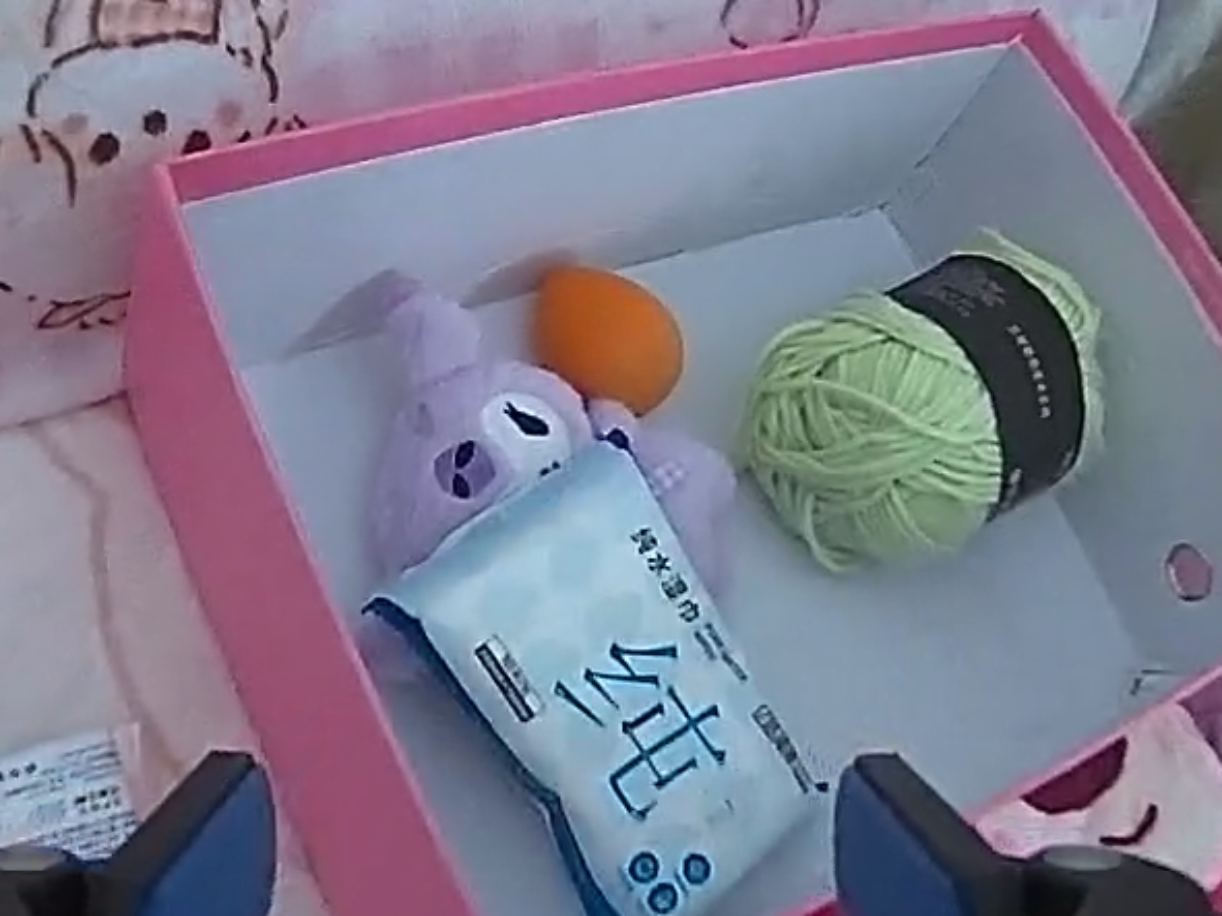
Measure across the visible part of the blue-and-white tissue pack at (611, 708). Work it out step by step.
Real span ≈ 11.5 cm
Edge pixels: (483, 509), (729, 892)
Span in pixels = √((729 − 483)² + (892 − 509)²) = 455 px
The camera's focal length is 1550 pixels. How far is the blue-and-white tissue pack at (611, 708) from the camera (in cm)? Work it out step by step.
Depth = focal length × real span / span in pixels = 1550 × 11.5 / 455 = 39.2 cm
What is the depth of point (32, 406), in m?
0.402
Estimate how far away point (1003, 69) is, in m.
0.471
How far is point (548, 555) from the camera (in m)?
0.382
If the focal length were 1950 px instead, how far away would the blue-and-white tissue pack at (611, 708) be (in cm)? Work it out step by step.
Depth = focal length × real span / span in pixels = 1950 × 11.5 / 455 = 49.3 cm
